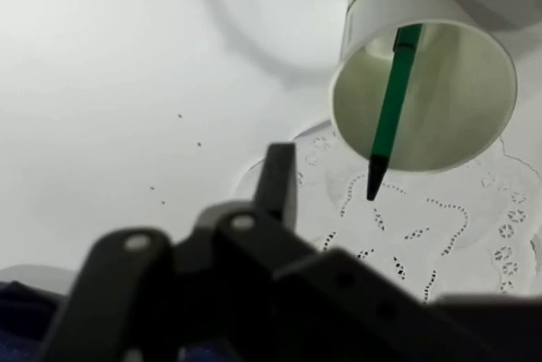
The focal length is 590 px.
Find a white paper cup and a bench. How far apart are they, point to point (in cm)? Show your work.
White paper cup: pixel (457, 102), depth: about 29.9 cm
Bench: pixel (48, 25), depth: about 35.9 cm
Difference in the image plane: about 24.2 cm
Depth difference = 35.9 - 29.9 = 6.0 cm
Distance = sqrt(difference in the image plane^2 + depth difference^2) = sqrt(24.2^2 + 6.0^2) = 24.9 cm
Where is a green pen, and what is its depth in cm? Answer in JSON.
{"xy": [392, 104], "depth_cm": 28.4}
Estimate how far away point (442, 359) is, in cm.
7.3
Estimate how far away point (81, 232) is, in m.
0.45
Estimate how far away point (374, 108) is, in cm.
29.2
